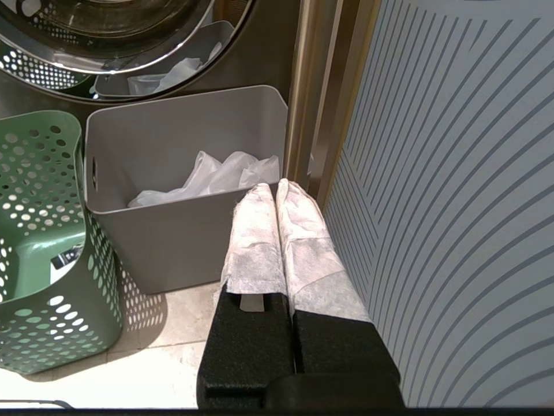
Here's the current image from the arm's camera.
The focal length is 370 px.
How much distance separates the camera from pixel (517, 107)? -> It's roughly 19.1 centimeters from the lens.
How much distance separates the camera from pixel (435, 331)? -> It's roughly 27.8 centimeters from the lens.
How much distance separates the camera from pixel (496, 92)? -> It's roughly 20.3 centimeters from the lens.
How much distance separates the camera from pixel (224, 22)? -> It's roughly 62.0 centimeters from the lens.
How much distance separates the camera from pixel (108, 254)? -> It's roughly 63.8 centimeters from the lens.
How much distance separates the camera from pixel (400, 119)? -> It's roughly 29.5 centimeters from the lens.
